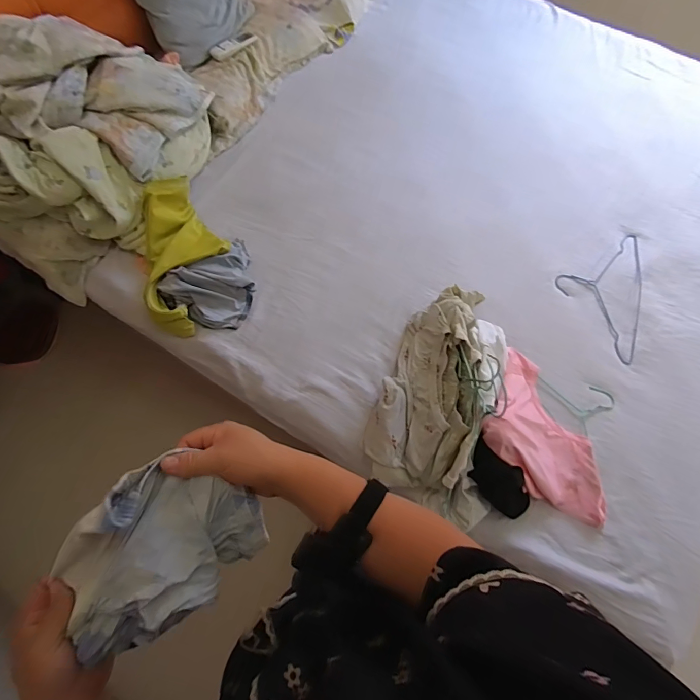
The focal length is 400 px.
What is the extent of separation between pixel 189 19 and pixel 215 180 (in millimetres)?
468

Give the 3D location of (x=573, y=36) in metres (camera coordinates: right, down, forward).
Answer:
(0.813, -1.139, 1.457)

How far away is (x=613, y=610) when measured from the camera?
0.775m

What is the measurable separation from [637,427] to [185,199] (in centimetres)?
124.4

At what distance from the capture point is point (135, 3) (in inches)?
42.95

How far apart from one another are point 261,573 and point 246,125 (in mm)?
1207

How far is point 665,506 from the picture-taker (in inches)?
33.59

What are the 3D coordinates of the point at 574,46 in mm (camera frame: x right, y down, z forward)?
(806, -1088, 1439)

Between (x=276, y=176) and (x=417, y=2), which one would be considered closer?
(x=276, y=176)

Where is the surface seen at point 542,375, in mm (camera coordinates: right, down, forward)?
(463, 60, 966)

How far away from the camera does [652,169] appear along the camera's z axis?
1.196m

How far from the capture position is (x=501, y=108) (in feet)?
4.313

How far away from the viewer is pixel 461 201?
3.678 feet

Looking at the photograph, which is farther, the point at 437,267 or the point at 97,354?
the point at 97,354

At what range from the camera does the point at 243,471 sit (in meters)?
0.378

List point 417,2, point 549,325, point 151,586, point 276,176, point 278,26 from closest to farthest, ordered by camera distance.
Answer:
point 151,586, point 549,325, point 276,176, point 278,26, point 417,2

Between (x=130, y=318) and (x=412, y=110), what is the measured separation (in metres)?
1.061

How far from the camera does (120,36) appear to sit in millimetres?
1104

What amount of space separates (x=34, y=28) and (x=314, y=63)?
781 mm

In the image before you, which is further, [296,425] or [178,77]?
[178,77]

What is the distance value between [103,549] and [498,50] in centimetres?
180.5

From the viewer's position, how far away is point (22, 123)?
0.876 meters

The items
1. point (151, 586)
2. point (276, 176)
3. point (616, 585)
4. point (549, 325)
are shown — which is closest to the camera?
point (151, 586)
